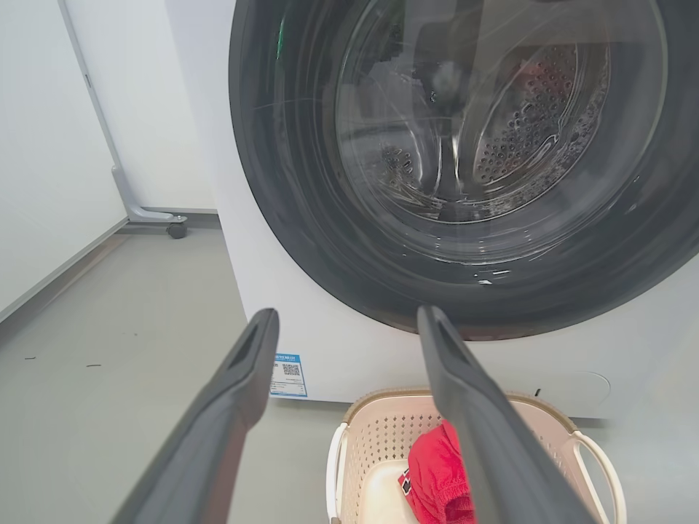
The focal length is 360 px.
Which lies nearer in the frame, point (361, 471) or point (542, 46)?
point (542, 46)

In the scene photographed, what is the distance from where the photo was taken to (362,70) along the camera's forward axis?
35.5cm

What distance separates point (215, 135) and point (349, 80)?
15.2cm

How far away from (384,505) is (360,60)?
542mm

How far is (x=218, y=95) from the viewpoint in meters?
0.352

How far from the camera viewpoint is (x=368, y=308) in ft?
1.422

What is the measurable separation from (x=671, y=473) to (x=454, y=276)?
552mm

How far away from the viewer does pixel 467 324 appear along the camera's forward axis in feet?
1.364

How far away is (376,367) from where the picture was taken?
0.520 metres

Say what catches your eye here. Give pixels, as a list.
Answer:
- caster (176, 229)

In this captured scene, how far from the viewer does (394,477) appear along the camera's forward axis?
495 mm

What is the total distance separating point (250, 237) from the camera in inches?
17.97

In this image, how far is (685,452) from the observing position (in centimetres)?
59.2

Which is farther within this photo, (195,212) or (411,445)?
(195,212)

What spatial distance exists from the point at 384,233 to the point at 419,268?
0.058m

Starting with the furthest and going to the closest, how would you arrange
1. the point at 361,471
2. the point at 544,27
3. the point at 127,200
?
the point at 127,200, the point at 361,471, the point at 544,27

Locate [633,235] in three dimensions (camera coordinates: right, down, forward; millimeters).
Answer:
(280, -26, 351)

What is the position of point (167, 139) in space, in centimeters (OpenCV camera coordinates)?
(-50.7, -34.1, 98.5)
